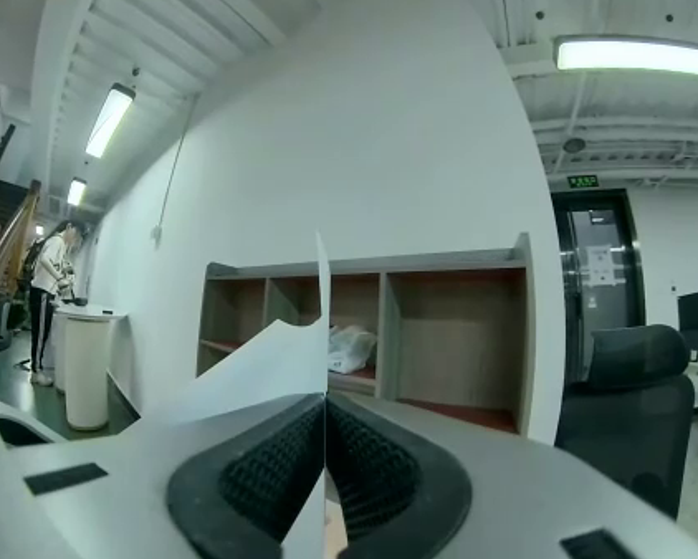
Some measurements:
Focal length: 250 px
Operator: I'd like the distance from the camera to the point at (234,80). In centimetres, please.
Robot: Maybe 131.9 cm.
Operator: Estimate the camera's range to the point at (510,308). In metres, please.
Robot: The depth is 0.470 m.
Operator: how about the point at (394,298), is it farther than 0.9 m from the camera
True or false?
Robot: false
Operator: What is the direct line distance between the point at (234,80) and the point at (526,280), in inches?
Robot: Somewhere around 77.9 in.
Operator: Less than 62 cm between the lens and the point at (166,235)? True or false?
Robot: false
